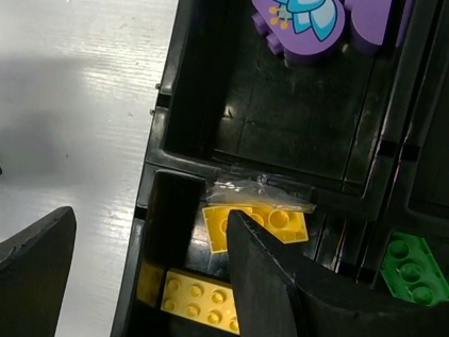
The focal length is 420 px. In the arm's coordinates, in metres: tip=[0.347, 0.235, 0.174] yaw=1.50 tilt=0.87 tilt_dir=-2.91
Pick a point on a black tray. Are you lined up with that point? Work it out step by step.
Black tray: at (443, 196)
Spot straight below the gripper: (200, 195)
Gap right in the picture ≈ 0.132 m
Gap up in the picture ≈ -0.005 m
Picture right, in the arm's axes = (cos(yaw), sin(yaw)) = (cos(1.50), sin(1.50)) = (0.071, 0.997)
Picture up, in the arm's axes = (-sin(yaw), cos(yaw)) = (-0.997, 0.071)
Move = gap right × picture right + gap up × picture up = 0.132 × (0.071, 0.997) + (-0.005) × (-0.997, 0.071) = (0.014, 0.131) m
Goal = tip + move = (0.347, 0.235) + (0.014, 0.131) = (0.361, 0.366) m
Length of the move = √(0.014² + 0.131²) = 0.132 m
Lined up (within 0.02 m)? 0.132 ≥ 0.02, so no
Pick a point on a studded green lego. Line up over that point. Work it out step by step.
Studded green lego: at (412, 273)
Spot straight below the gripper: (200, 195)
Gap right in the picture ≈ 0.113 m
Gap up in the picture ≈ -0.051 m
Picture right, in the arm's axes = (cos(yaw), sin(yaw)) = (cos(1.50), sin(1.50)) = (0.071, 0.997)
Picture up, in the arm's axes = (-sin(yaw), cos(yaw)) = (-0.997, 0.071)
Move = gap right × picture right + gap up × picture up = 0.113 × (0.071, 0.997) + (-0.051) × (-0.997, 0.071) = (0.059, 0.109) m
Goal = tip + move = (0.347, 0.235) + (0.059, 0.109) = (0.406, 0.344) m
Length of the move = √(0.059² + 0.109²) = 0.124 m
Lined up before the move (within 0.02 m)? 0.124 ≥ 0.02, so no
